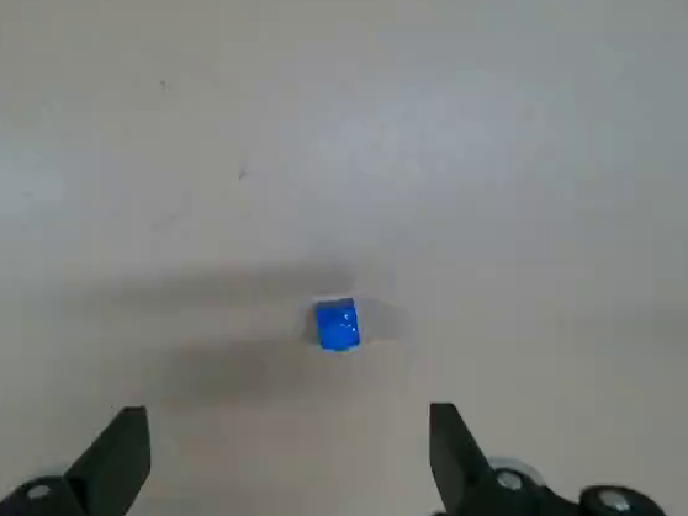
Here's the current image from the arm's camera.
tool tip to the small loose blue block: 20.2 centimeters
